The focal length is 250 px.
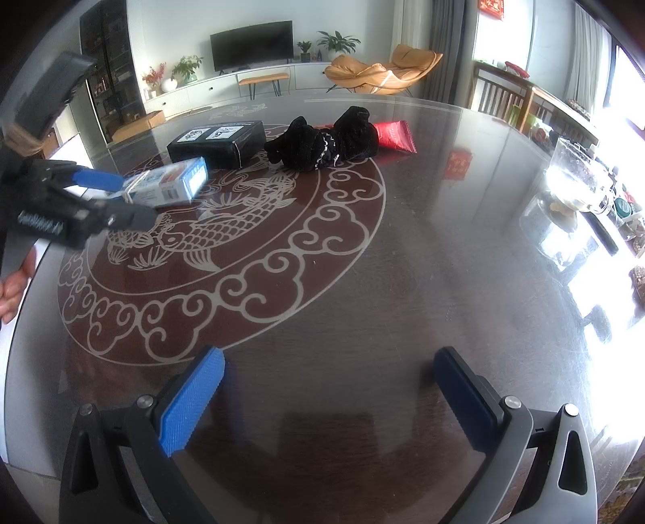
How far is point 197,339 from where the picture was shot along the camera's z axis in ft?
0.380

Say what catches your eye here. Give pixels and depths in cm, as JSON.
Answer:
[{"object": "box", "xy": [169, 184], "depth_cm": 16.3}]

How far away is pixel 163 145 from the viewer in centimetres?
29.5

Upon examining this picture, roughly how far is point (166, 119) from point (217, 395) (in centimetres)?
324.0

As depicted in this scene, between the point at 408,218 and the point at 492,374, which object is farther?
the point at 408,218

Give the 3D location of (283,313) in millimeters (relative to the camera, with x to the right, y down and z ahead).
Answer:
(-22, 19, 126)

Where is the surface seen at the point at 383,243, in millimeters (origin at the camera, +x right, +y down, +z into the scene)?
(36, -21, 154)

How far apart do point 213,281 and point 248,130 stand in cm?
16.9

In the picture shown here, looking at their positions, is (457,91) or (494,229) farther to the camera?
(457,91)

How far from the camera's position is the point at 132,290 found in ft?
0.440

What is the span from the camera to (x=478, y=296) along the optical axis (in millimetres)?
130

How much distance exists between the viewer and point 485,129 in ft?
1.154

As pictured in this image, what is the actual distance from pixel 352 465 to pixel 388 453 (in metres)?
0.016

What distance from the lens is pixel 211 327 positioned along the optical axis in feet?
0.394

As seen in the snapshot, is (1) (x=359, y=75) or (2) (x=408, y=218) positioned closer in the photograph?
(2) (x=408, y=218)

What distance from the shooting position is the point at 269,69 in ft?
6.007

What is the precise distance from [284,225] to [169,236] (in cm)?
9.3

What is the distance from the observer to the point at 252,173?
0.210m
